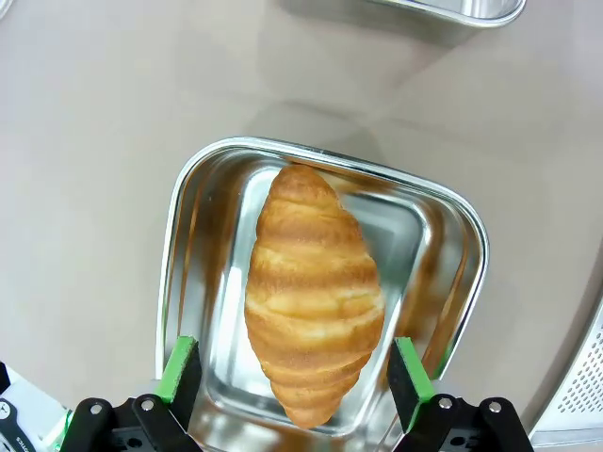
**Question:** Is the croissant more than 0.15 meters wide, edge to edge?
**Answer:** no

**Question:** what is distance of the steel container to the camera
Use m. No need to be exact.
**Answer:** It's roughly 0.14 meters from the lens.

